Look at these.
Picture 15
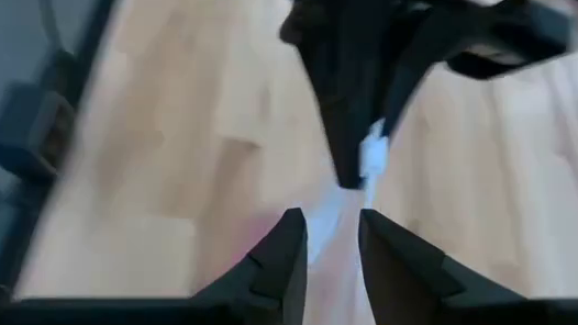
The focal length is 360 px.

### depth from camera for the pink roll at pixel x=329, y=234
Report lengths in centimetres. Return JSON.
{"value_cm": 29.4}

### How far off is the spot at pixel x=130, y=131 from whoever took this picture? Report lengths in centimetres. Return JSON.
{"value_cm": 27.9}

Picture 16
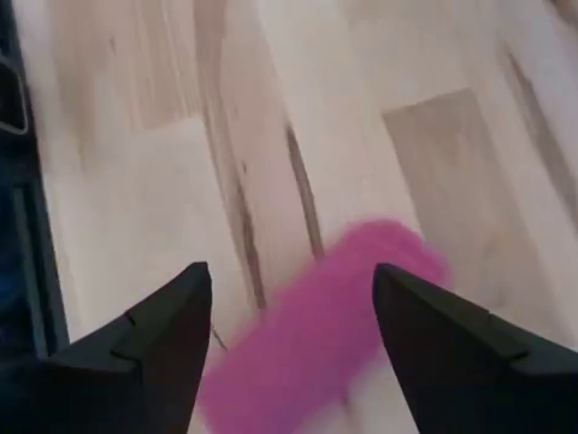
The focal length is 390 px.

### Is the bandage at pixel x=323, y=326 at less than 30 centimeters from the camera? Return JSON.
{"value": true}

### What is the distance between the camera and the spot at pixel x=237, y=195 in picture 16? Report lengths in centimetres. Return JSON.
{"value_cm": 19.8}

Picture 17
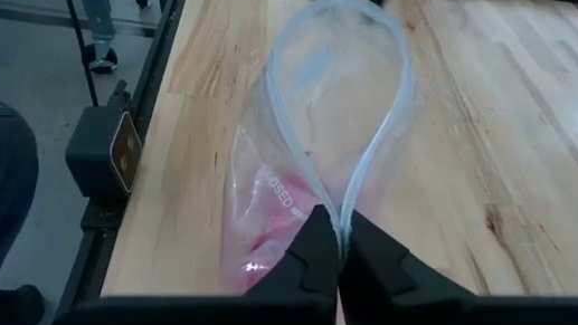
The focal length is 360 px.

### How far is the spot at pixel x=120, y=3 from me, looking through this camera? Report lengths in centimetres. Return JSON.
{"value_cm": 172.3}

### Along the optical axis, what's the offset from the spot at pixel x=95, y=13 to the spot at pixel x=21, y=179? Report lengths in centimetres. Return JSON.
{"value_cm": -83.6}

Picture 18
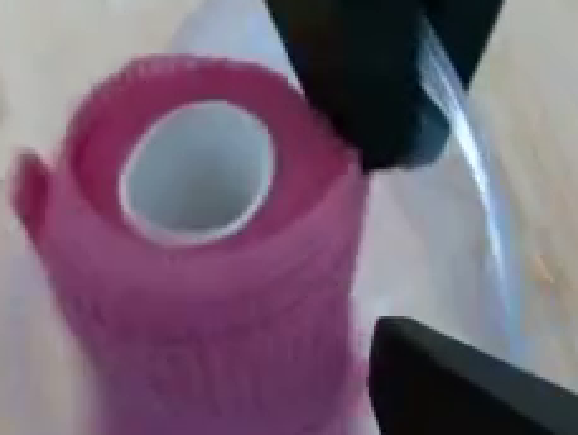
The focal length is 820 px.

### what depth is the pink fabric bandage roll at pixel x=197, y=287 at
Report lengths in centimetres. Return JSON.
{"value_cm": 9.0}

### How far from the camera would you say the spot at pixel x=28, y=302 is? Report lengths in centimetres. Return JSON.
{"value_cm": 25.1}

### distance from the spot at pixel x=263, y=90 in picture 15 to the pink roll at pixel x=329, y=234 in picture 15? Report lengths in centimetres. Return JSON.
{"value_cm": 14.2}

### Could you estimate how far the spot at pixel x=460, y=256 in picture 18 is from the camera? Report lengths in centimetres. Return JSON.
{"value_cm": 29.2}

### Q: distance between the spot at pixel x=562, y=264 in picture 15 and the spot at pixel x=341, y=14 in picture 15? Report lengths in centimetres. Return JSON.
{"value_cm": 37.9}

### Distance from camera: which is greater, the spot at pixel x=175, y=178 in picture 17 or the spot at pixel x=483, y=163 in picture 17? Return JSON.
{"value": "spot at pixel x=483, y=163 in picture 17"}

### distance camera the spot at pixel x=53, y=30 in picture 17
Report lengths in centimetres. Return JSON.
{"value_cm": 154.0}

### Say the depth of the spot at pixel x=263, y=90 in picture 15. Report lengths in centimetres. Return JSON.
{"value_cm": 33.2}

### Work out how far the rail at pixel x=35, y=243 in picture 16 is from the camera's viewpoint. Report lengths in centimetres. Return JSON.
{"value_cm": 20.7}

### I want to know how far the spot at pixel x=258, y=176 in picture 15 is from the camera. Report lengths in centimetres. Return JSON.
{"value_cm": 29.6}

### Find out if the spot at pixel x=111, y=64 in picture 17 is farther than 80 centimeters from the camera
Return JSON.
{"value": true}

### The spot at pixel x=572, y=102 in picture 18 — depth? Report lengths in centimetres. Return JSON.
{"value_cm": 32.9}

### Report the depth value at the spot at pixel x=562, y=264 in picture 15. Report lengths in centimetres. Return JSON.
{"value_cm": 35.6}

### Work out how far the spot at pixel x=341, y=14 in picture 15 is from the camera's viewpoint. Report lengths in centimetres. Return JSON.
{"value_cm": 13.5}

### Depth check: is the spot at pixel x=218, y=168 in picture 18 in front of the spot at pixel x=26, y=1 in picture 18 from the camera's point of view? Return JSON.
{"value": true}

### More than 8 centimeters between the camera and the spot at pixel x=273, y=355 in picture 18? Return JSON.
{"value": true}

